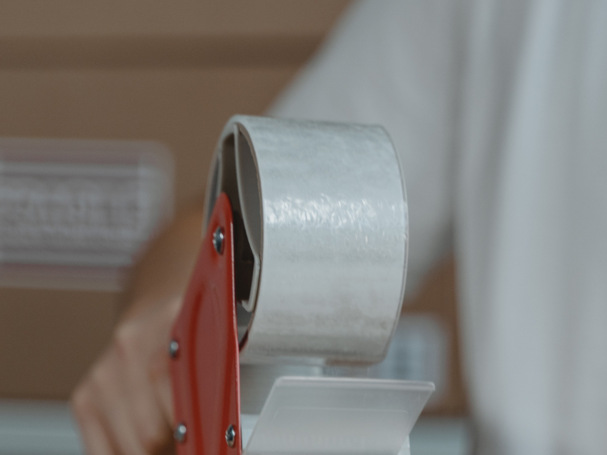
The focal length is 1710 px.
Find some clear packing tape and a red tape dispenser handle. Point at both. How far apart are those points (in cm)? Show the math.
Clear packing tape: pixel (313, 238), depth ~ 50.9 cm
Red tape dispenser handle: pixel (210, 389), depth ~ 56.9 cm
Gap across the image ~ 5.8 cm
Depth gap = 56.9 - 50.9 = 6.0 cm
Distance = sqrt(gap across the image**2 + depth gap**2) = sqrt(5.8**2 + 6.0**2) = 8.3 cm
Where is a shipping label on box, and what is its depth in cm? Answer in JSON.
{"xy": [65, 211], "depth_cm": 96.5}
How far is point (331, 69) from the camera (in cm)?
93.3
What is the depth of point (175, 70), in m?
0.949
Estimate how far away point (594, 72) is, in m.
0.872
